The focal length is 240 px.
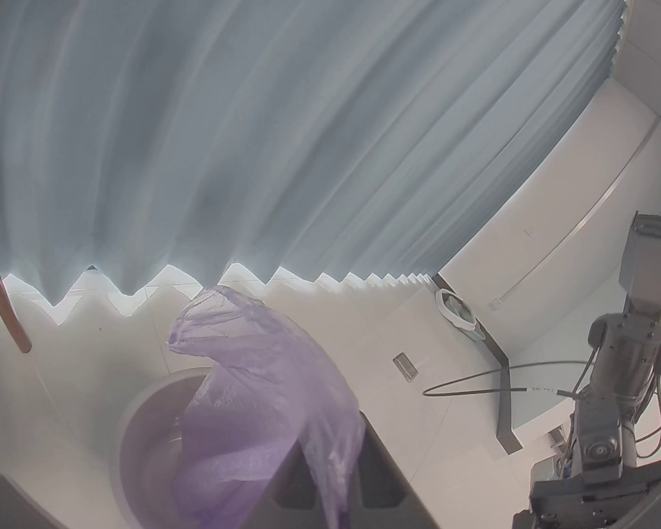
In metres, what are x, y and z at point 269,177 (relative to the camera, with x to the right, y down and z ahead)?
(-0.120, -0.172, 0.466)

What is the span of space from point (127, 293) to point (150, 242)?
14.3cm

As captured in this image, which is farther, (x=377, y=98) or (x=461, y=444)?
(x=461, y=444)

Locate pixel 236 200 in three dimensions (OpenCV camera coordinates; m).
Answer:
(-0.198, -0.137, 0.498)

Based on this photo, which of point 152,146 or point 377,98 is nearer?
point 152,146

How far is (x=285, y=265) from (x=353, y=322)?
362mm

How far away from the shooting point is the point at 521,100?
747 millimetres

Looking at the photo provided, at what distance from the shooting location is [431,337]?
4.387 feet

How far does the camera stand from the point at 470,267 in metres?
2.012

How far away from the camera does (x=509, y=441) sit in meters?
0.876

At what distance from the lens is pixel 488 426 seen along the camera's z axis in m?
0.960

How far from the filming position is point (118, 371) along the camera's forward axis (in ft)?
1.192

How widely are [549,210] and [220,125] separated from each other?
231.1cm

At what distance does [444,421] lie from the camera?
0.818 m

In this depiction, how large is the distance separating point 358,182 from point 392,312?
76.7 centimetres

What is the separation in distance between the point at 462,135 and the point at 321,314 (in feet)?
2.759

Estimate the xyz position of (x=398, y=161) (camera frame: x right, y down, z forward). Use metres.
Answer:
(0.205, -0.316, 0.710)

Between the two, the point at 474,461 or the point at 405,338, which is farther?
the point at 405,338

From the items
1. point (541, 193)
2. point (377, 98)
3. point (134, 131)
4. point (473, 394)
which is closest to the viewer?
point (134, 131)

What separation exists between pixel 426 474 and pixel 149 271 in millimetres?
968

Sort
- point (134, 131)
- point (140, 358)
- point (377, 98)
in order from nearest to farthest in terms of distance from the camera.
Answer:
point (134, 131), point (140, 358), point (377, 98)

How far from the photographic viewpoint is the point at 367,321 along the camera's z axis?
1.051 m

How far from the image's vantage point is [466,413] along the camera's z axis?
3.083 feet
